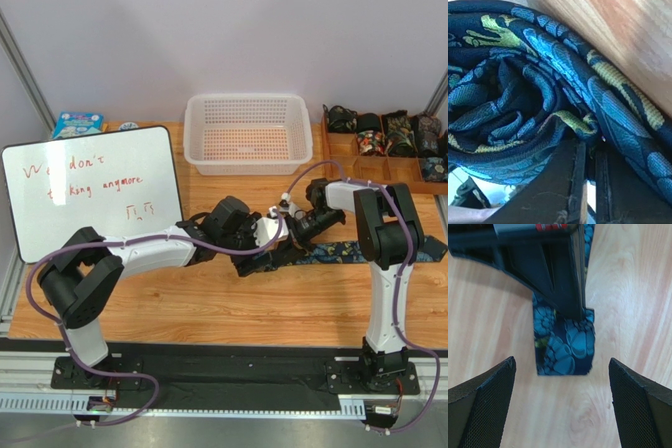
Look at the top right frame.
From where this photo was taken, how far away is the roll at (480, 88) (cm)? about 13.9cm
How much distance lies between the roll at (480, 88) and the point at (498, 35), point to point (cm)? about 1.6cm
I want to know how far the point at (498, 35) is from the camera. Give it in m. about 0.136m
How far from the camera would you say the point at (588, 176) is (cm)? about 11.9cm
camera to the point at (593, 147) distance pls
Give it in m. about 0.125m
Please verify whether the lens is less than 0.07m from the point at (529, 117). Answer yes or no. no
